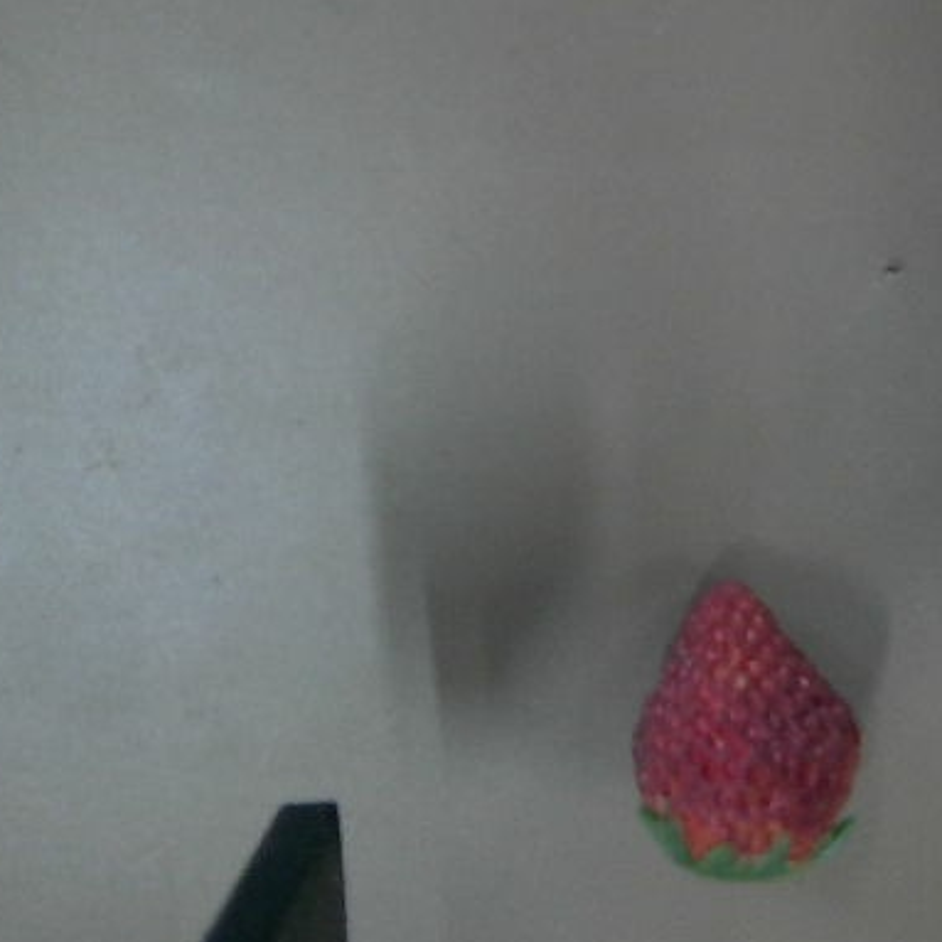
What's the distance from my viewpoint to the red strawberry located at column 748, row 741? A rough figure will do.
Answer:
6 in
